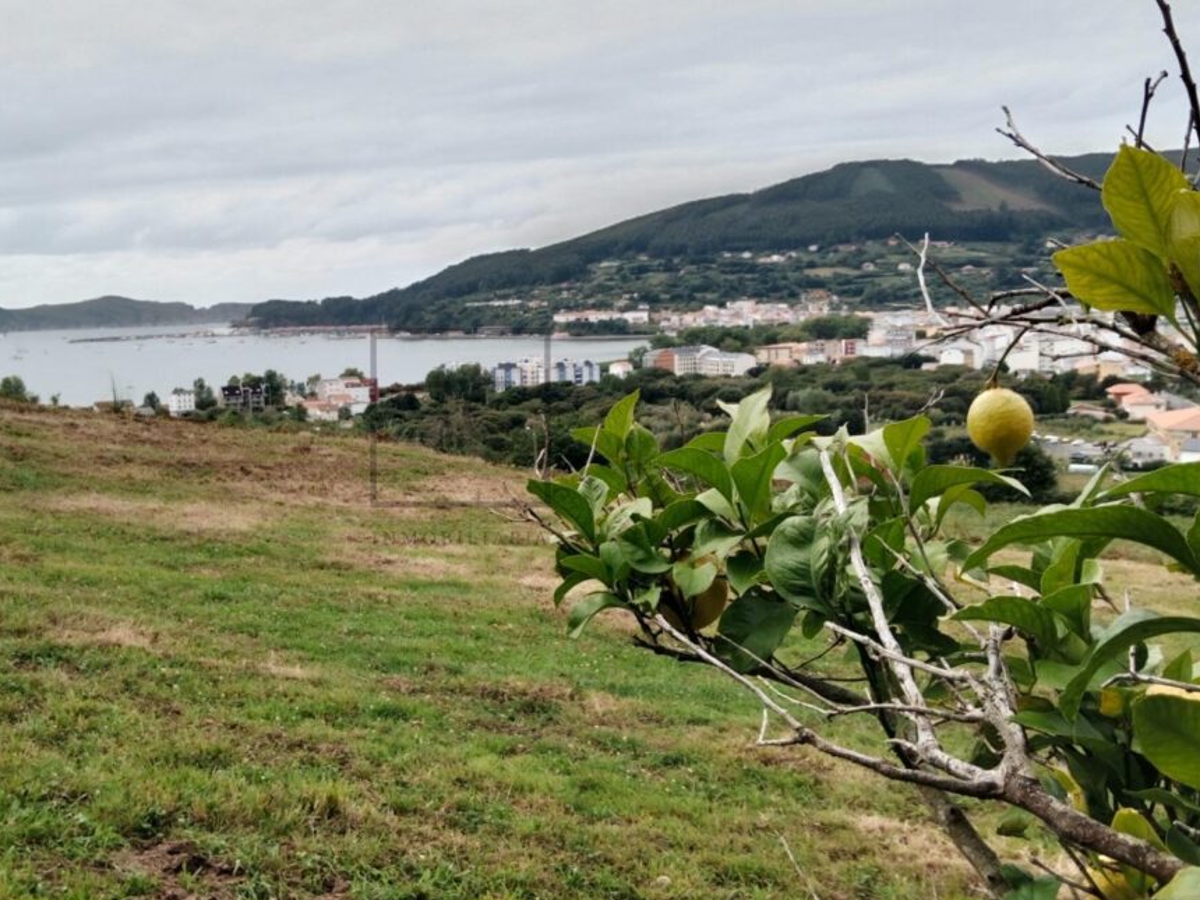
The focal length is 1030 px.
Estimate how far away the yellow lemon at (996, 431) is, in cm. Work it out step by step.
Edges: (975, 397), (1025, 447)
Actual span ≈ 6.0 cm
Span in the image = sqrt((1025 - 975)^2 + (447 - 397)^2) = 71 px
Distance = focal length * actual span / span in the image = 1030 * 6.0 / 71 = 87.0 cm
